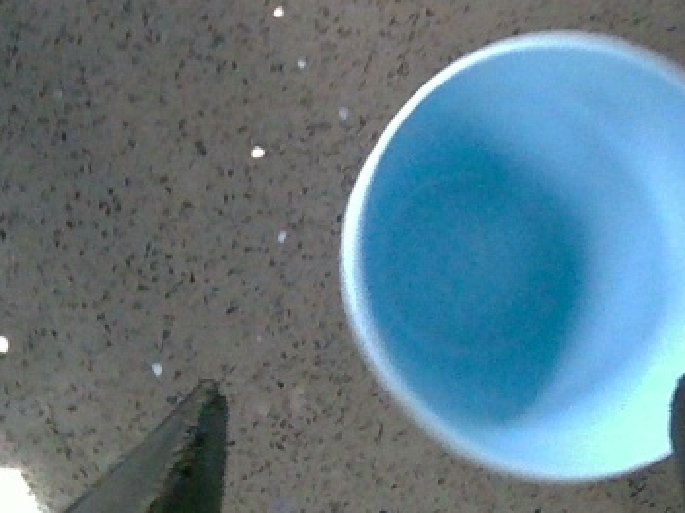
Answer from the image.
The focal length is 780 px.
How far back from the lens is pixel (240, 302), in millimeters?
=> 225 mm
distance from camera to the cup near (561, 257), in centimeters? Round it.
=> 22 cm
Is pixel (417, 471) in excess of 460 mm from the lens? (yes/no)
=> no
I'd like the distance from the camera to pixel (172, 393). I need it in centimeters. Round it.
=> 23 cm
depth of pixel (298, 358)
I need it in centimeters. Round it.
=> 23 cm
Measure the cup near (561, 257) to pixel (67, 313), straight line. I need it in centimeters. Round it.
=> 14 cm
